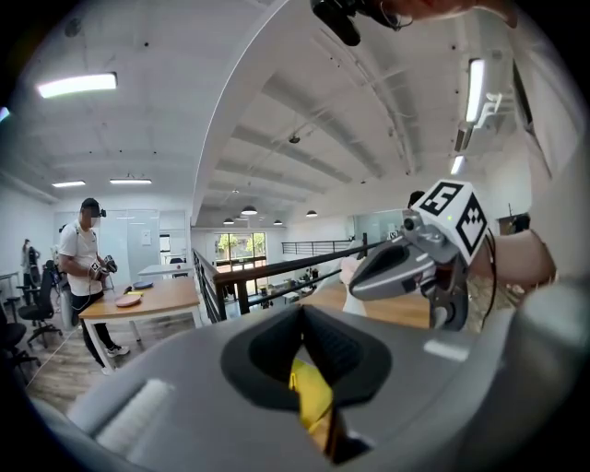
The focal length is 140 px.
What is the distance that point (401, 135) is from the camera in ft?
7.824

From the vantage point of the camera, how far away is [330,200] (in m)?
6.922

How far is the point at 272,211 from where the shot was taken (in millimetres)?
7768

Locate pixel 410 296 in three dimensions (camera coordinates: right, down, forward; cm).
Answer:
(79.8, 43.0, 77.9)

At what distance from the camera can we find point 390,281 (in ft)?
0.459

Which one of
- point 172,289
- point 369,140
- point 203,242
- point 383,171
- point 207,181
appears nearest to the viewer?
point 172,289

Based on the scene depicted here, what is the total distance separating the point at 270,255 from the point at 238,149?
5.345 meters

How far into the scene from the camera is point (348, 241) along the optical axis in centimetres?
659.4

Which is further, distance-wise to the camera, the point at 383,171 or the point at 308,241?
the point at 308,241

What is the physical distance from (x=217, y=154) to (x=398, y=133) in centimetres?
367.5

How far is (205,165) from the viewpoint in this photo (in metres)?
1.462

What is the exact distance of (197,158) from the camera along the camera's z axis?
3.236 metres

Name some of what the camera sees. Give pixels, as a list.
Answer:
- yellow box (312, 397)

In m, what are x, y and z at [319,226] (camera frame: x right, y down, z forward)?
(1.140, -0.493, 7.230)

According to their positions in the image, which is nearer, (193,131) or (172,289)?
(172,289)

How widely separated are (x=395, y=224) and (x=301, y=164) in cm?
486.2

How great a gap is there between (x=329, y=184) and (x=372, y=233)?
3.197m

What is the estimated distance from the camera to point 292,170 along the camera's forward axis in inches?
195.35
